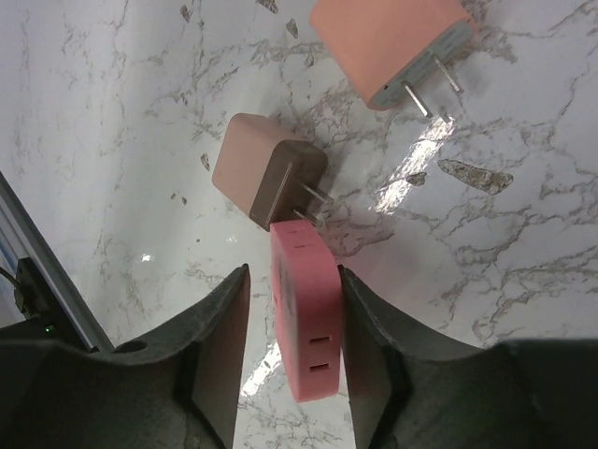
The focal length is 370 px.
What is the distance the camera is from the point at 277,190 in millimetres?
158

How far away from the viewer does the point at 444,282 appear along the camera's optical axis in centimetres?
14.9

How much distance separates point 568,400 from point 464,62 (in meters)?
0.132

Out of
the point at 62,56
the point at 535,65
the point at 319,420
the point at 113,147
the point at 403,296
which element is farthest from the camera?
the point at 62,56

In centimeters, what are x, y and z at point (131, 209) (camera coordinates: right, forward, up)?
(-12.6, 27.6, 1.2)

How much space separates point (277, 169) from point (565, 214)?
0.107m

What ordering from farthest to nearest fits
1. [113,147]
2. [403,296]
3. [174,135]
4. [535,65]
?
[113,147] > [174,135] > [403,296] > [535,65]

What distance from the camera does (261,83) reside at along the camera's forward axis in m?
0.187

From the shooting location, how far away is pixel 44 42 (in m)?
0.314

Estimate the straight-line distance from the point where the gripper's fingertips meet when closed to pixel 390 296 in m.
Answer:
0.048

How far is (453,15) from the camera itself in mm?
110

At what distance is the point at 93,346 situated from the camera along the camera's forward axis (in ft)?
1.164

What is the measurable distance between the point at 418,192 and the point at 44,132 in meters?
0.356

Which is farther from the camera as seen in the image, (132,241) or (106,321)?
(106,321)

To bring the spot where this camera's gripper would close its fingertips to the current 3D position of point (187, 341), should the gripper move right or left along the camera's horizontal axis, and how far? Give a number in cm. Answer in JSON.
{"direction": "left", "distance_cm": 2.1}

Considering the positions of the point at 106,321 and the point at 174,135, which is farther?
the point at 106,321

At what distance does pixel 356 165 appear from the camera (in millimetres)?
164

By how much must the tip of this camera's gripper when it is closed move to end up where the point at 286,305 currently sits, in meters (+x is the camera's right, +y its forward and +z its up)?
(-0.002, -0.003, -0.011)

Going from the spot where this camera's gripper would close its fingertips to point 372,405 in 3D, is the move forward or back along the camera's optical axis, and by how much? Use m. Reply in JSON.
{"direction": "back", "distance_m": 0.064}

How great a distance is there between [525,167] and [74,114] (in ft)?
1.079

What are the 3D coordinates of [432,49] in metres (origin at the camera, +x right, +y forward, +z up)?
(0.044, 0.118, 0.057)

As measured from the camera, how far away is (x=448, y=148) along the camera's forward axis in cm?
14.0

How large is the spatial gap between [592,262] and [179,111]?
0.715 ft

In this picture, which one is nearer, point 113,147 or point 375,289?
point 375,289

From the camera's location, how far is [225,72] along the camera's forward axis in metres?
0.200

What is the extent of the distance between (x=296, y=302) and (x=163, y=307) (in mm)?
184

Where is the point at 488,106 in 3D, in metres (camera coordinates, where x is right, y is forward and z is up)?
(0.069, 0.130, 0.043)
